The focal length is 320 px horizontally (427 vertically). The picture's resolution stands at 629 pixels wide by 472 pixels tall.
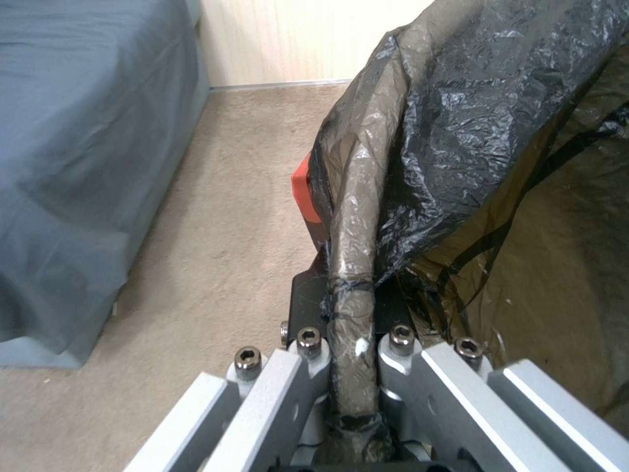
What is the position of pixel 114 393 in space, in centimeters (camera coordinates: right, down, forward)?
(-34.9, 20.4, 55.6)

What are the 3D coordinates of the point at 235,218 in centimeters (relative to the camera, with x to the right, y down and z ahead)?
(-18.6, -3.4, 76.5)

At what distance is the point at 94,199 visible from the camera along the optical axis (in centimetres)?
51.3

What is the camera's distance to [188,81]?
2.737 ft

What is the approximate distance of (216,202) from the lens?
801 millimetres

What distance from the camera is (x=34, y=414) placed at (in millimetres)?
546

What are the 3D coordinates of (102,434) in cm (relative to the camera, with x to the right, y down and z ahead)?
(-34.7, 24.3, 52.1)

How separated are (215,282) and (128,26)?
435mm

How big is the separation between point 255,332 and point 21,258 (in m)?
0.347

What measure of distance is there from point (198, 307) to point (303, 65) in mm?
704

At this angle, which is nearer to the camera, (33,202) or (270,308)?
(33,202)

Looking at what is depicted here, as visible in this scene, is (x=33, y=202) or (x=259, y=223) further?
(x=259, y=223)

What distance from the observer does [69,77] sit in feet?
1.764

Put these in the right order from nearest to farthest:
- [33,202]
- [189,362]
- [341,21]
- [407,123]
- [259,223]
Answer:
[407,123] → [33,202] → [189,362] → [259,223] → [341,21]

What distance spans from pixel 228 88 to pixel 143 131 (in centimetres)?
52.1

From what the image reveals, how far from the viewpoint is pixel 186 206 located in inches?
31.53

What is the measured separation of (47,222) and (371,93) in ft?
1.595

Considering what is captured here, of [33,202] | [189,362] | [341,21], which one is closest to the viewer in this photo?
[33,202]

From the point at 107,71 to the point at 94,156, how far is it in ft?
0.431

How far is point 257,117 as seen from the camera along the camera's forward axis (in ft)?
3.278

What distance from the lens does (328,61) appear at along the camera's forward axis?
104.6cm

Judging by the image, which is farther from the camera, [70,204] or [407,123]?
[70,204]

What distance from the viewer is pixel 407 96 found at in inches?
4.80
